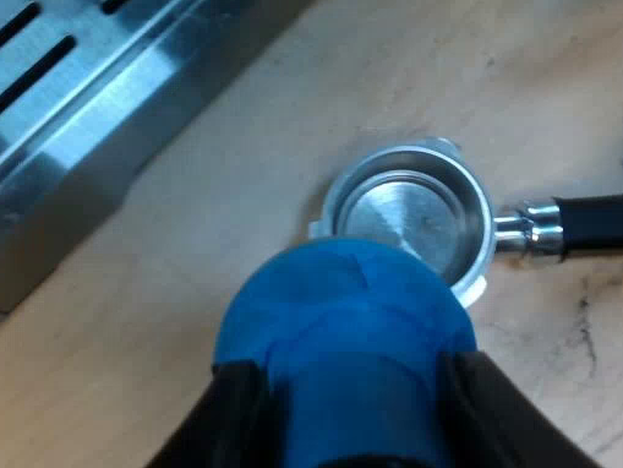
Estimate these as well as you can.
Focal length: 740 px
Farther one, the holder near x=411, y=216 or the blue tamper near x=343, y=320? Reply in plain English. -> Out of the holder near x=411, y=216 and the blue tamper near x=343, y=320, the one further from the camera is the holder.
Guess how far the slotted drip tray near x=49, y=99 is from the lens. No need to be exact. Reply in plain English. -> From where the picture was taken, the slotted drip tray near x=49, y=99 is about 23 cm away.
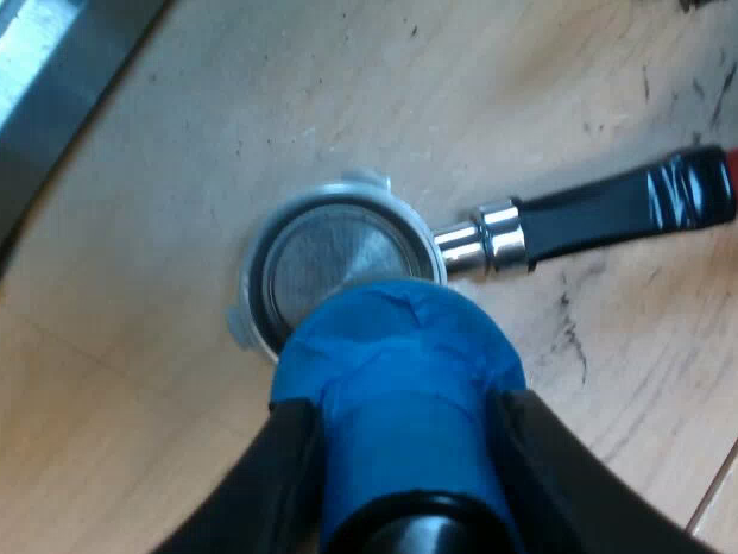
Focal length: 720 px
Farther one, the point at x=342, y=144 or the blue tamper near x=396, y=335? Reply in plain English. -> Out of the point at x=342, y=144 and the blue tamper near x=396, y=335, the one further from the camera is the point at x=342, y=144.
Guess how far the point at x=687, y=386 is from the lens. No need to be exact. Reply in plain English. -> From where the picture was taken, the point at x=687, y=386 is about 26 cm away.
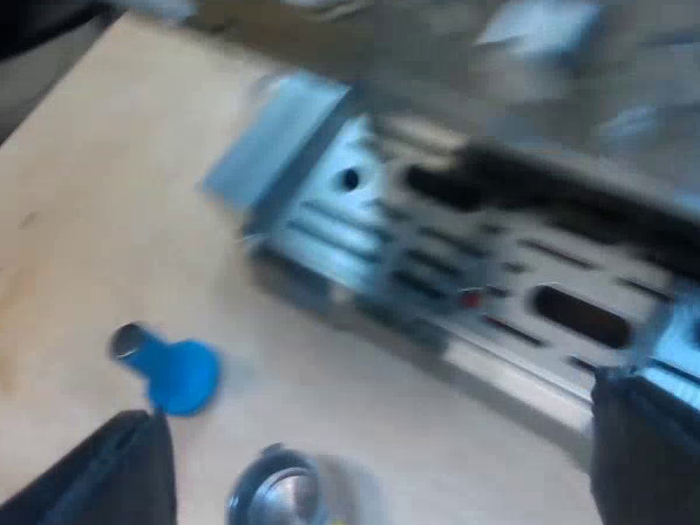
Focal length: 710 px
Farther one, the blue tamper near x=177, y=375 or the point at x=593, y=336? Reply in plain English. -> Out of the blue tamper near x=177, y=375 and the point at x=593, y=336, the one further from the camera is the blue tamper near x=177, y=375.
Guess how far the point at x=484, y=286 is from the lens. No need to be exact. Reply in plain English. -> From where the picture was taken, the point at x=484, y=286 is about 38 cm away.
